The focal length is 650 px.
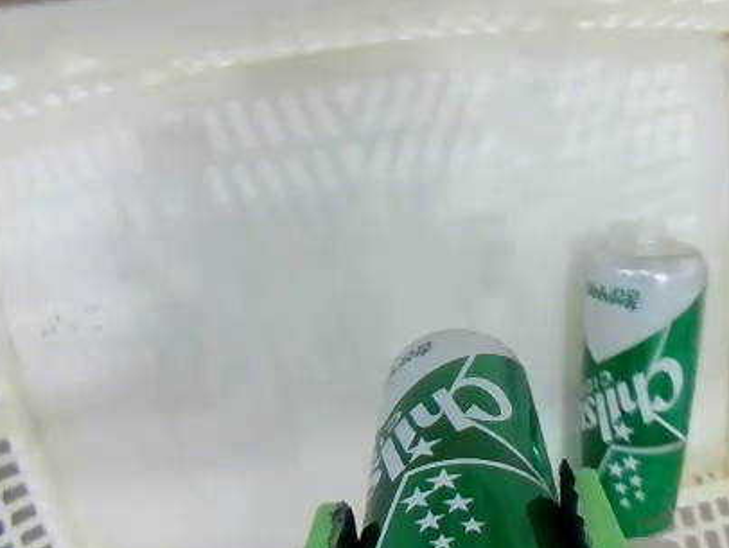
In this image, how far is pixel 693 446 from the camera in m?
0.307

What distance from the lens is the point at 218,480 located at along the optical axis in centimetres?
30.4

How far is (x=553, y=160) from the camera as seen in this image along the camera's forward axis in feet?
0.899

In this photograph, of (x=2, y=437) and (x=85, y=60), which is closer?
(x=85, y=60)

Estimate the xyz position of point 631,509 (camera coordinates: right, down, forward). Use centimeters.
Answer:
(12.2, 10.6, 26.5)

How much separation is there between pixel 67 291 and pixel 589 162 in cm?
24.3

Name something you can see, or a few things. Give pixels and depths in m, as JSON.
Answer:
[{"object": "green can", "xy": [453, 435], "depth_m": 0.140}]

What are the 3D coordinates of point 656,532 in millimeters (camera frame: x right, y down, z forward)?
(140, 122, 271)

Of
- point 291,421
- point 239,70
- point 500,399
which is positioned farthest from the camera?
point 291,421

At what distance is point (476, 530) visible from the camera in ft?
0.361

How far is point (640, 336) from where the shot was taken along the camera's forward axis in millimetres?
245

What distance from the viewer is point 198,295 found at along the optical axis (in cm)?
28.3

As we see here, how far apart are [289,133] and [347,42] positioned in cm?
4.5

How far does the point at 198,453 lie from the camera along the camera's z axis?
0.300m

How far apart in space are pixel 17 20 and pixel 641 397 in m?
0.252

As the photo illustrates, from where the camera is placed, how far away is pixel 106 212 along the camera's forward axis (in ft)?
0.897

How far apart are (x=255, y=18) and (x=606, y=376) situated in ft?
0.650

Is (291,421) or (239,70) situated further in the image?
(291,421)
